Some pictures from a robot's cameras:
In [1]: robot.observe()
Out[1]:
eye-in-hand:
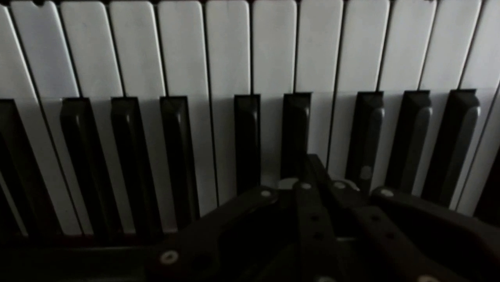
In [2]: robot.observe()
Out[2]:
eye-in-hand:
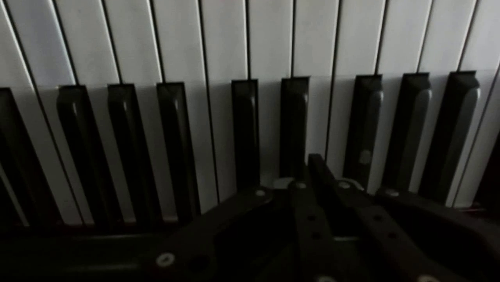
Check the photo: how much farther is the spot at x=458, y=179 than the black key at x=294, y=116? about 3.0 centimetres
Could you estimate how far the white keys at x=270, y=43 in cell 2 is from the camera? about 15.2 centimetres
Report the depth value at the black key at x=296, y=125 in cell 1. about 16.2 centimetres
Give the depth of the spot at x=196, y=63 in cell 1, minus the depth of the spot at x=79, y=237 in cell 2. -3.9 centimetres
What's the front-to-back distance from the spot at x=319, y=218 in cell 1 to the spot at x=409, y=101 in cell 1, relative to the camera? about 6.5 centimetres
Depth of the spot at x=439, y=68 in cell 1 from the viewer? about 15.8 centimetres
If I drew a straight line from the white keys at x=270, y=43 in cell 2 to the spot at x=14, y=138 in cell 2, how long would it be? about 15.4 centimetres
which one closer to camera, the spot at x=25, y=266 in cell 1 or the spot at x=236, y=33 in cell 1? the spot at x=236, y=33 in cell 1
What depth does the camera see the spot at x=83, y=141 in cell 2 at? about 16.2 centimetres
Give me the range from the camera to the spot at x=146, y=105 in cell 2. about 16.4 centimetres
